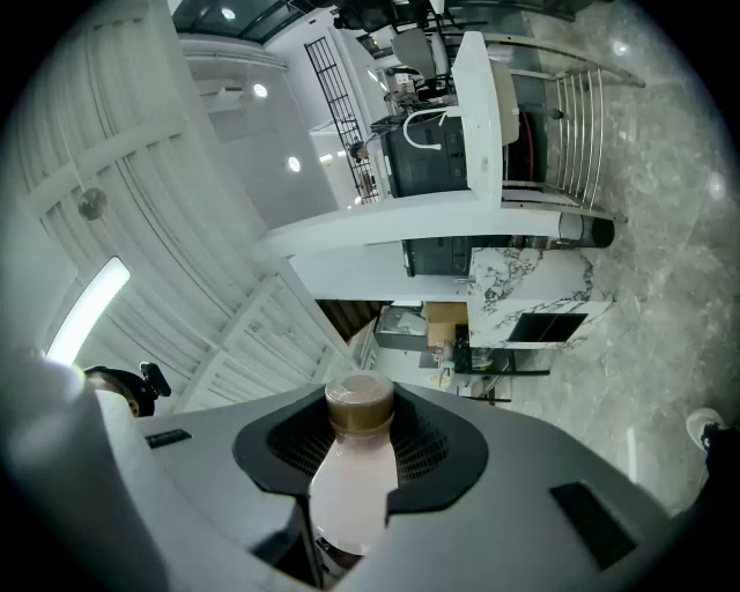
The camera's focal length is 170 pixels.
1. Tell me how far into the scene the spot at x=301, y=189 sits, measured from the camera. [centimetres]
426 cm
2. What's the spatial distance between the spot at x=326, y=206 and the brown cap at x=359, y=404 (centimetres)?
627 cm
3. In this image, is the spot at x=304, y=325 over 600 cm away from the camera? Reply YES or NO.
NO
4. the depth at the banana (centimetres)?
This image doesn't seem to have a banana in it.
